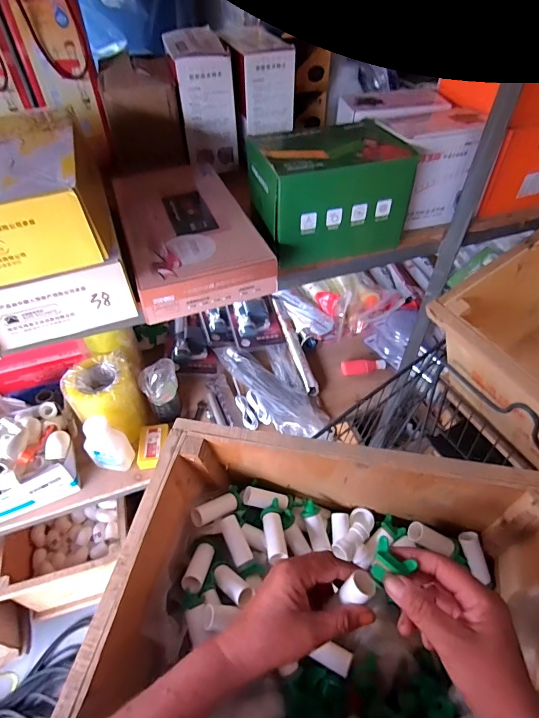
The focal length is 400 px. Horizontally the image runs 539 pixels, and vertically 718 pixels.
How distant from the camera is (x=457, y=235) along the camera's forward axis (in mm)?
681

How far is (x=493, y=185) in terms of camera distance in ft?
2.210

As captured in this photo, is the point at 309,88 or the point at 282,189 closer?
the point at 282,189

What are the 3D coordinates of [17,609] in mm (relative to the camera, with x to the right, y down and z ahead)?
(-675, 671, 1084)

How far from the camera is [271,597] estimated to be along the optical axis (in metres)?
0.340

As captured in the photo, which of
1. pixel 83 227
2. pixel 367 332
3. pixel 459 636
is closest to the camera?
pixel 459 636

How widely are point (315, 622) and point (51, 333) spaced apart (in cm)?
43.9

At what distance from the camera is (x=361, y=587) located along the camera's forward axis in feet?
1.134

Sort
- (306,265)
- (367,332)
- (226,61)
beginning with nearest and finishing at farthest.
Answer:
(306,265) → (226,61) → (367,332)

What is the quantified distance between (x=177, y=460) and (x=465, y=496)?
1.024 feet

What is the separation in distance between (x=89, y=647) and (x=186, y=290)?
37.8cm

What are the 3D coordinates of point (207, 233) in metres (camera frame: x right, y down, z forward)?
(-0.090, -0.182, 0.588)

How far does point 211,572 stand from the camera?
0.467 metres

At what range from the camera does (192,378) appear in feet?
3.518

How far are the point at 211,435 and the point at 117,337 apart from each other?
1.870ft

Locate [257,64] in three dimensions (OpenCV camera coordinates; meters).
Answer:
(-0.022, -0.543, 0.746)

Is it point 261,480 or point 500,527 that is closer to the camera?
point 500,527

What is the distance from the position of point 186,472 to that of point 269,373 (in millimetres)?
611

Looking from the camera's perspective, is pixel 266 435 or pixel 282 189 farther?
pixel 282 189

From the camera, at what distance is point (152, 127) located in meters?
0.767

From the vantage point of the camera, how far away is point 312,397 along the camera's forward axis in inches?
40.43

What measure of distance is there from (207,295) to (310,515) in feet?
1.024

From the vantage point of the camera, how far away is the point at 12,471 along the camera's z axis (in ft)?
2.566
